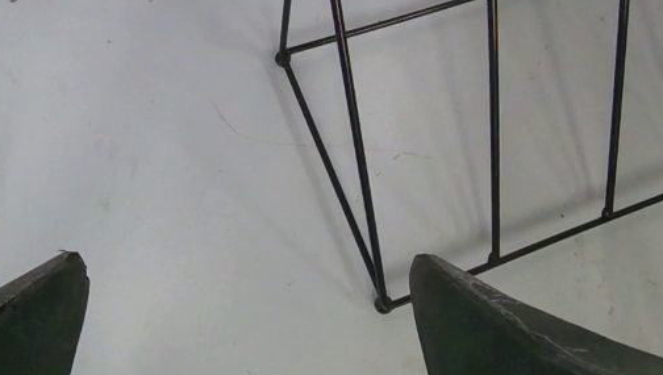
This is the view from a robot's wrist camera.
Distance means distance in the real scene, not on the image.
[request] Straight-line distance, the spot at (251, 305) to the spot at (179, 229)?
[reply] 7.1 cm
[request] How far back from the lens is the spot at (179, 229)?
[reply] 37.3 cm
[request] Give the depth of the spot at (144, 84) relative to the camera.
[reply] 40.3 cm
[request] Does the spot at (211, 44) or the spot at (299, 337) sit farther from the camera?
[reply] The spot at (211, 44)
